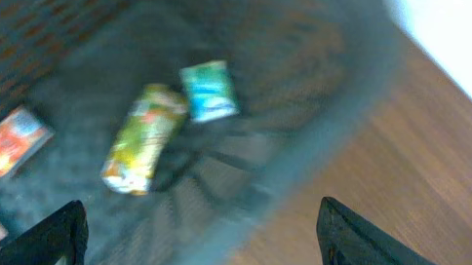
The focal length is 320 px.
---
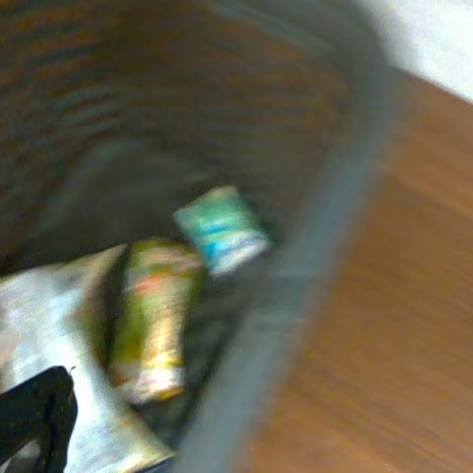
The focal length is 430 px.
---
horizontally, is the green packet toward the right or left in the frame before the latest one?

left

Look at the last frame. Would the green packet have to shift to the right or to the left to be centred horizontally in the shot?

right

